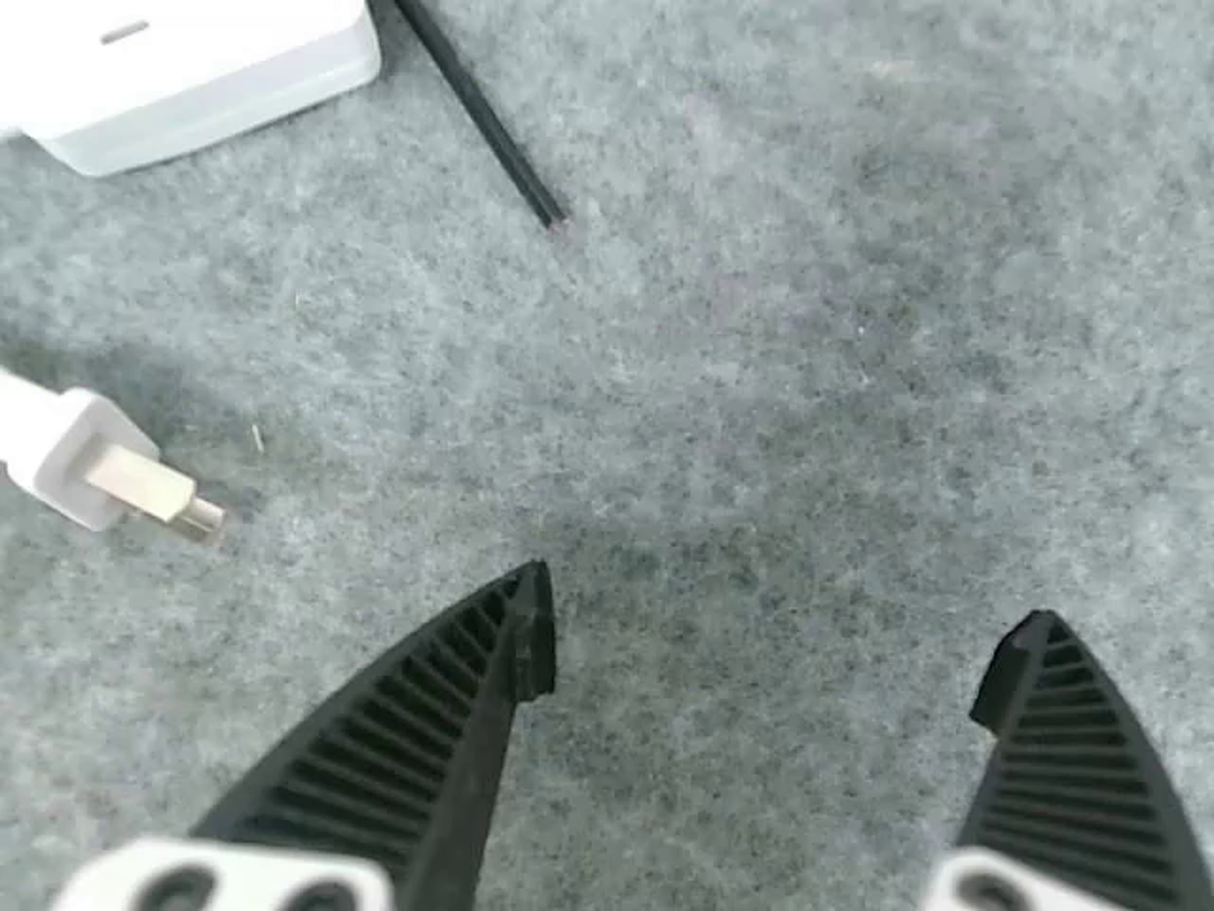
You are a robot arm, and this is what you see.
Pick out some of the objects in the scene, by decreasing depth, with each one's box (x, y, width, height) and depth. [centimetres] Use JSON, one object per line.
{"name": "thin black stick", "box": [396, 0, 169, 228], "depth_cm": 13.8}
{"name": "white plastic adapter", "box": [0, 0, 381, 177], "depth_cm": 11.5}
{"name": "white power plug", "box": [0, 368, 224, 175], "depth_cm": 10.9}

